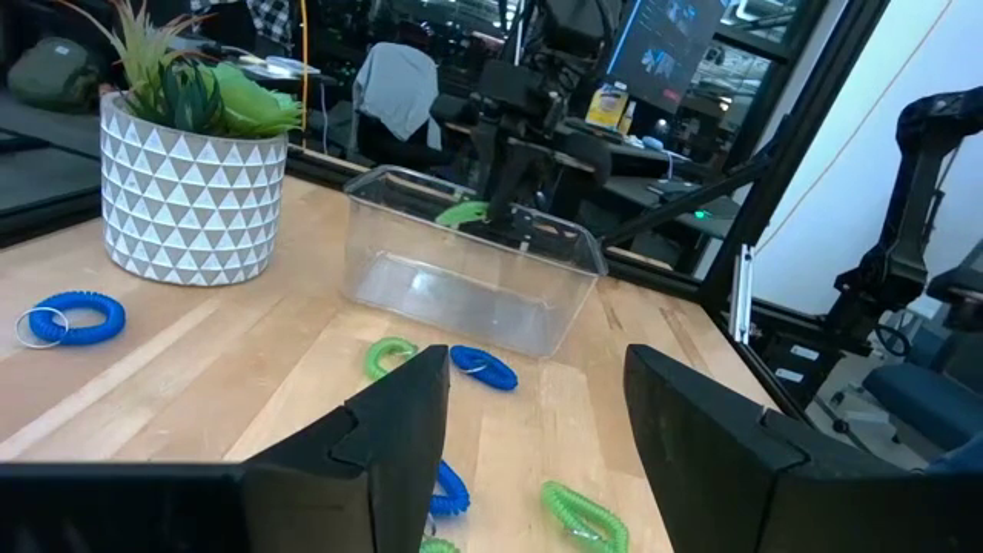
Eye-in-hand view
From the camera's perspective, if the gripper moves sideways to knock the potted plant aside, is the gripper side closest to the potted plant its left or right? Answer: left
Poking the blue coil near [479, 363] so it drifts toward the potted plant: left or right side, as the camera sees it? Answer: right
